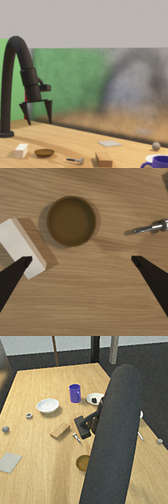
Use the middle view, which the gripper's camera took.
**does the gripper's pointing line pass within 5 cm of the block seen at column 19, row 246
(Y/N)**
N

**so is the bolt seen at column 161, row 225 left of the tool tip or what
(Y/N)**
N

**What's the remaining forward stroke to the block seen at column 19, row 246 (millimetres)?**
around 80 mm

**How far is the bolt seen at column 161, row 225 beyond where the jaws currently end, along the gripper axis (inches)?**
around 5.6 in

